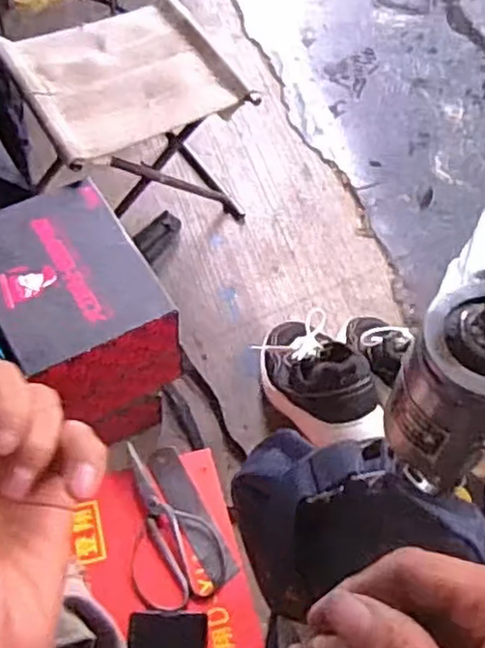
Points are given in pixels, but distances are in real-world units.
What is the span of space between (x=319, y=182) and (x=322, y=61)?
27.7 centimetres

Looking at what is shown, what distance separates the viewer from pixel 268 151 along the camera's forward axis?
3.723ft

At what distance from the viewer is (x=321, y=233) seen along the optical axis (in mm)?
1058

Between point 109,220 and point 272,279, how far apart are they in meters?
0.305

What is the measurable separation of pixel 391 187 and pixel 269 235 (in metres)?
0.223

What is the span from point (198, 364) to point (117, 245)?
0.760ft

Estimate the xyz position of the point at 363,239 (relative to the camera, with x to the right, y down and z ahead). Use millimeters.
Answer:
(182, -126, 1061)

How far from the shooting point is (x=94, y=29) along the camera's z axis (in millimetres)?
928

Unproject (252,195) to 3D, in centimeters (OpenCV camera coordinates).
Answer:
(1.6, -19.5, 108.4)

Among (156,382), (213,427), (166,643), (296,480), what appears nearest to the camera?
(296,480)

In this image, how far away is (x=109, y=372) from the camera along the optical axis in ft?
2.366

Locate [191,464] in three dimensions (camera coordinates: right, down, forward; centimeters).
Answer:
(-5.2, 14.5, 72.5)

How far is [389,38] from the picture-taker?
1289mm

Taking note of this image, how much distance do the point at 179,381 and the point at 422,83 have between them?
715 mm

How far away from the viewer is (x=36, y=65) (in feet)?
2.843

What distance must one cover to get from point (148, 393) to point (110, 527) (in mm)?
159

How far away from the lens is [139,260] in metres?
0.747

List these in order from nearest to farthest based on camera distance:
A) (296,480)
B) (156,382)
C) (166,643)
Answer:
1. (296,480)
2. (166,643)
3. (156,382)

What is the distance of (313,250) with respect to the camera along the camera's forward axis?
1.039 meters

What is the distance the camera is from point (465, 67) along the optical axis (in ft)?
4.166

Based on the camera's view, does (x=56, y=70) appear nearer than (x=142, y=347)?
No

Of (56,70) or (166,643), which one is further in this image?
(56,70)
